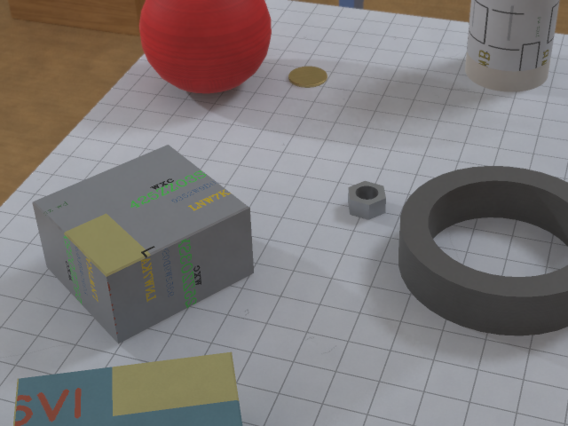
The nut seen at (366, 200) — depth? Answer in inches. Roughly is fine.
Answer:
21
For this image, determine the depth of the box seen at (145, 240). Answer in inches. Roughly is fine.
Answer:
18
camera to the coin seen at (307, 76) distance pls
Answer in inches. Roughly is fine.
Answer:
26
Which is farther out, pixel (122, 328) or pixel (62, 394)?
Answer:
pixel (122, 328)
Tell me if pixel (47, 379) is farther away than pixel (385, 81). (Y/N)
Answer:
N
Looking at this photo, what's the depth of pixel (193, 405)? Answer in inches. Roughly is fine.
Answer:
15
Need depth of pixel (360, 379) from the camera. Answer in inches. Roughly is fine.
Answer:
17
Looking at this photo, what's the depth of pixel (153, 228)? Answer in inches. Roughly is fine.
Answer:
18
